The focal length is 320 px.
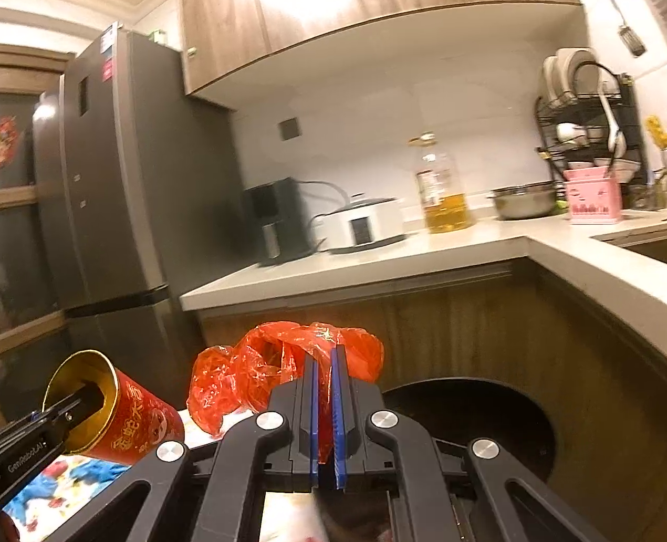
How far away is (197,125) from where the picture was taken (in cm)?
111.2

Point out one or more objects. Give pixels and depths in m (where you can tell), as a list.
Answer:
- crumpled red plastic bag (284, 371)
- black bin (473, 423): 0.320 m

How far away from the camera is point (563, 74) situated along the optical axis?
2.227 ft

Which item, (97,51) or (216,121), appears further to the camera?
(216,121)

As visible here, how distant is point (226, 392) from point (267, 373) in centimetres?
2.5

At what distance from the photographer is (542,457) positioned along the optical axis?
21.0cm

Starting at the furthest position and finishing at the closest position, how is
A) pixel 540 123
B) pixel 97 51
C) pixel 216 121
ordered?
pixel 216 121 → pixel 540 123 → pixel 97 51

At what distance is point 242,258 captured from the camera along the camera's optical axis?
1317 millimetres

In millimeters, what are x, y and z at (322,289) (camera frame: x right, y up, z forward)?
(-28, -47, 812)

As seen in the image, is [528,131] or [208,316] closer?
[208,316]

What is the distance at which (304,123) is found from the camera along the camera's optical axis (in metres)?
1.293

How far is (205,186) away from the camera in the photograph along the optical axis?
1.139 meters

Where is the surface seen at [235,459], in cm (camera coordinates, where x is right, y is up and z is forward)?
(-2.2, -4.3, 6.3)

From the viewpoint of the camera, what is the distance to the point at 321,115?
1.269 metres

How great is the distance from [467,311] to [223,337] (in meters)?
0.704

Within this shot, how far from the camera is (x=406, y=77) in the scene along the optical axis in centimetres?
113.7

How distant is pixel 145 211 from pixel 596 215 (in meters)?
1.221

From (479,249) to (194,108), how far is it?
3.749 ft
